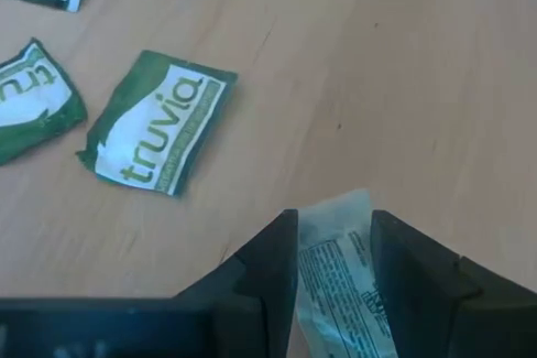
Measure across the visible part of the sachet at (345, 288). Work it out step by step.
Physical span ~ 2.2 cm
Edges: (297, 298), (374, 283)
Span in pixels = sqrt((374 - 297)**2 + (298 - 283)**2) = 78 px
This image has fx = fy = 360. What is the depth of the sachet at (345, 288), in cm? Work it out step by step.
Distance = focal length * physical span / span in pixels = 360 * 2.2 / 78 = 10.2 cm
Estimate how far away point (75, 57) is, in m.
0.132
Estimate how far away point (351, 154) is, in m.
0.121
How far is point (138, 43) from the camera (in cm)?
13.5
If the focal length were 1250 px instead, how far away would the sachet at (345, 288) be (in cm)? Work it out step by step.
Distance = focal length * physical span / span in pixels = 1250 * 2.2 / 78 = 35.3 cm
